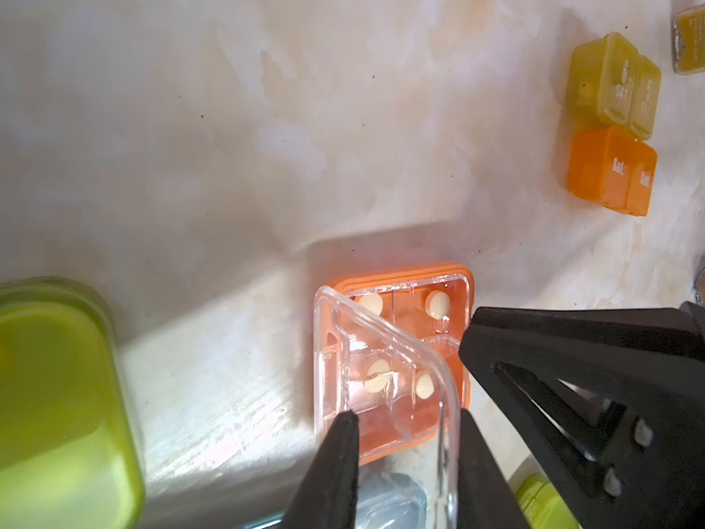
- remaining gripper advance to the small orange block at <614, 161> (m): 0.14
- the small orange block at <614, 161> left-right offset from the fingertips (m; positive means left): -0.12
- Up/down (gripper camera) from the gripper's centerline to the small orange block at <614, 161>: up
